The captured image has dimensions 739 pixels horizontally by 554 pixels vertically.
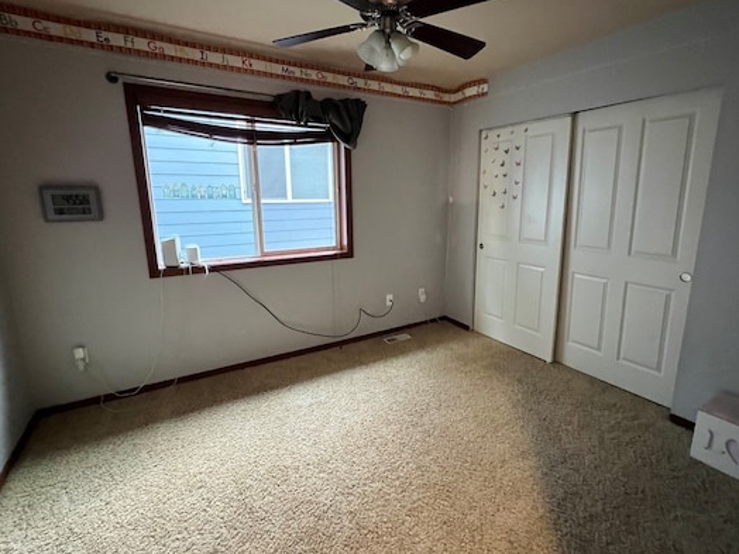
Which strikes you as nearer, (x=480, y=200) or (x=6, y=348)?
(x=6, y=348)

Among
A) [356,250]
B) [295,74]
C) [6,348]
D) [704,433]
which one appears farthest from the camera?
[356,250]

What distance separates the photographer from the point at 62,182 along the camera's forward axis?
7.50 ft

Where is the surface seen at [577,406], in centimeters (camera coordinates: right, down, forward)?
(134, 83, 231)

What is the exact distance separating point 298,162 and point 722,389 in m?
3.19

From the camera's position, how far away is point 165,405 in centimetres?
254

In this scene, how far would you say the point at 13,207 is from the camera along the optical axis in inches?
87.0

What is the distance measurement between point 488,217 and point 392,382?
1.68 m

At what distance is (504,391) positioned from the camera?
8.32 feet

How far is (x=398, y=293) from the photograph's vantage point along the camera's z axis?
143 inches

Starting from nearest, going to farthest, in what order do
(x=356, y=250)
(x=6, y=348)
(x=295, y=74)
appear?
1. (x=6, y=348)
2. (x=295, y=74)
3. (x=356, y=250)

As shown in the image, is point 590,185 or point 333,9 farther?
point 590,185

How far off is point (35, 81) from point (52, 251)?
37.5 inches

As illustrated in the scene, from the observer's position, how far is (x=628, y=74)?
2128mm

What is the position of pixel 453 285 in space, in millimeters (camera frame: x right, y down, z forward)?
(886, 82, 3800)

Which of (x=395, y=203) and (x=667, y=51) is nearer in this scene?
(x=667, y=51)

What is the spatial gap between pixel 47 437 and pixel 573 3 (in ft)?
12.3

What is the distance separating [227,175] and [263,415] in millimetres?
1725

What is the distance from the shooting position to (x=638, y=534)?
145cm

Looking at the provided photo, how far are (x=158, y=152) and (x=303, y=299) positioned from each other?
1471 millimetres

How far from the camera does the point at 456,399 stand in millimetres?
2460

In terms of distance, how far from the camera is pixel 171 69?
243 centimetres

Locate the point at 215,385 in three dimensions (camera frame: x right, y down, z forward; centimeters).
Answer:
(-110, 78, 278)
